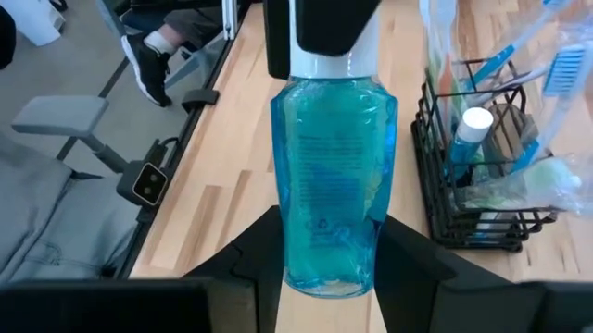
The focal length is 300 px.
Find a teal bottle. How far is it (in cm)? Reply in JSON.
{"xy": [334, 111], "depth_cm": 7.5}
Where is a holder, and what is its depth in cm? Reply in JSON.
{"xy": [458, 222], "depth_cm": 24.6}
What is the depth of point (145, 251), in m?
0.364
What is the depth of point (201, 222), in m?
0.368
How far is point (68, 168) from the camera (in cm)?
72.0
